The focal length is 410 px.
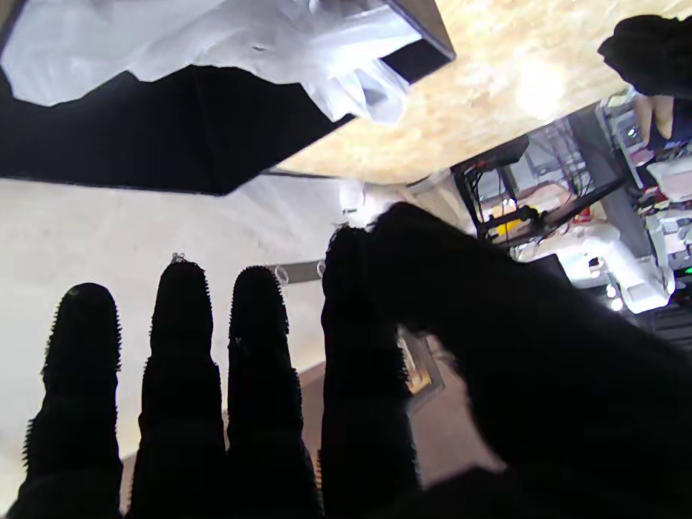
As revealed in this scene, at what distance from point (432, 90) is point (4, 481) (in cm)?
58.5

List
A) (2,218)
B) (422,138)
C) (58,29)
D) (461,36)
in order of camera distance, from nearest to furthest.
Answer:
(58,29) → (2,218) → (461,36) → (422,138)

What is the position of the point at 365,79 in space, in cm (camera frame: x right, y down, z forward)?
(0.7, -7.4, 16.9)

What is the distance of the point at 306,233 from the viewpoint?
2.536ft

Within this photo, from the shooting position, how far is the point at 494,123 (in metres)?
0.744

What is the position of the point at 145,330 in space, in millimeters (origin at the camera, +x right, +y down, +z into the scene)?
(-202, 71, 383)

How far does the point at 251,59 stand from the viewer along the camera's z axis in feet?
0.458

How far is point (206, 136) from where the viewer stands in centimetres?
24.4

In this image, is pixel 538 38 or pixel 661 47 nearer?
pixel 661 47

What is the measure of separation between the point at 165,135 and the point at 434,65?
14.8 centimetres

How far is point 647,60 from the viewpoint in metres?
0.230

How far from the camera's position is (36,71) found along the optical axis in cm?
11.1

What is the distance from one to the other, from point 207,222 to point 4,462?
343 millimetres

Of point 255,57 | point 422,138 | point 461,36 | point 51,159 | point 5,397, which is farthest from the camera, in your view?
point 422,138

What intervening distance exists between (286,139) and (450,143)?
623 mm

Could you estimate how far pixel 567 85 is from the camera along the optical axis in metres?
0.662

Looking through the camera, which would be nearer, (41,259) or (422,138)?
(41,259)

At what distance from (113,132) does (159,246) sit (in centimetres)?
26.6

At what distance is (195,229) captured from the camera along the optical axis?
1.638ft

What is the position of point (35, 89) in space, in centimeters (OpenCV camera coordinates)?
(-9.9, -5.5, 11.5)

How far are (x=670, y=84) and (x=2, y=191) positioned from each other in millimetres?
488

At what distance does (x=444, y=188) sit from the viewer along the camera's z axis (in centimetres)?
104.8

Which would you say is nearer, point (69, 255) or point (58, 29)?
point (58, 29)
